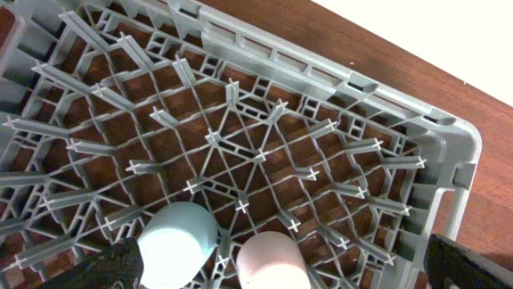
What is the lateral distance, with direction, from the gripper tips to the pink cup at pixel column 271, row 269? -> 1.2 centimeters left.
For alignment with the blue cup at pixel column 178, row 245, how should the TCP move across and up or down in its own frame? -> 9.1 centimeters left; 10.9 centimeters down.
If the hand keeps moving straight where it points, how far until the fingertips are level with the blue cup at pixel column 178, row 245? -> 11.4 centimeters.
